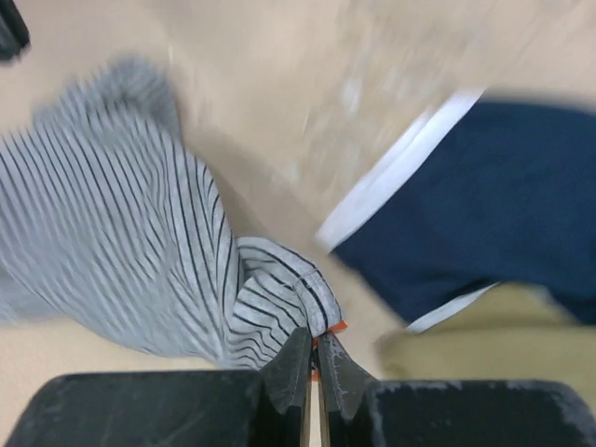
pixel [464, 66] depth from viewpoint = 12 inches.
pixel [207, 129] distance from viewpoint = 12 inches.
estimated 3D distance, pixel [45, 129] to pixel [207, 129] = 4 inches.
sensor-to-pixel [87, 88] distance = 12 inches.
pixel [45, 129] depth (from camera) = 11 inches.
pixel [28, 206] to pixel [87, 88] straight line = 4 inches.
